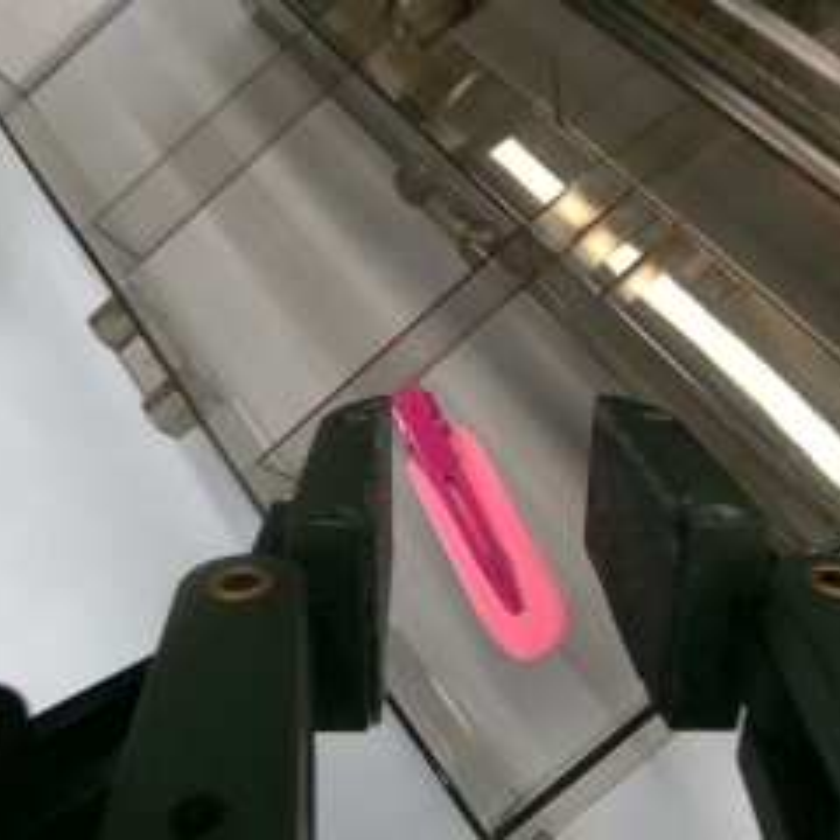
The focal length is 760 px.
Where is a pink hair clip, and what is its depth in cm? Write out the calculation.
Pixel: (491, 551)
Edge pixels: (439, 537), (511, 501)
Size in the image = √((511 − 439)² + (537 − 501)²) = 80 px
Actual size ≈ 1.4 cm
Depth = focal length × actual size ÷ size in the image = 760 × 1.4 ÷ 80 = 13.3 cm
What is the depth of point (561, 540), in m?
0.167
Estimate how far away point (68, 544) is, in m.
0.196
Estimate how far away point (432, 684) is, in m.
0.165
